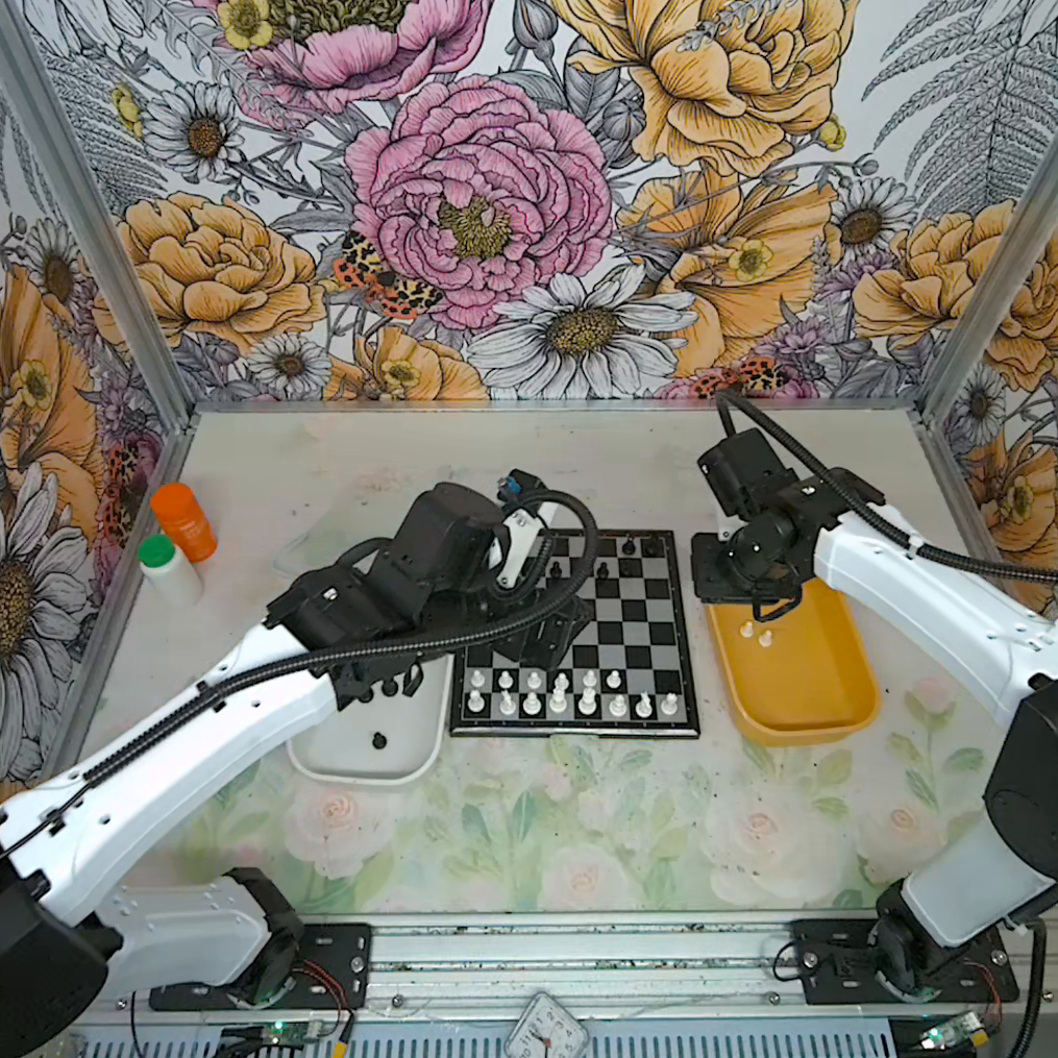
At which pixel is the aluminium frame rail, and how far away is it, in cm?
(424, 967), 76.5 cm
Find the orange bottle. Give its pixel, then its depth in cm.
(183, 517), 100.3 cm
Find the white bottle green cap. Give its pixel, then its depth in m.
(176, 582), 0.971 m
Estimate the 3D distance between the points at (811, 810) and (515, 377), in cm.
73.5
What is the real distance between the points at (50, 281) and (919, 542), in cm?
98.1
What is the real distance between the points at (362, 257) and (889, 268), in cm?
73.5
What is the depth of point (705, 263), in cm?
109.8
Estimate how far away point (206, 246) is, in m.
1.07
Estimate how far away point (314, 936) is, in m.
0.77
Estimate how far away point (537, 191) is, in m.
1.02
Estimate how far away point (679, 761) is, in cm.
88.4
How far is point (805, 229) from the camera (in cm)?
105.7
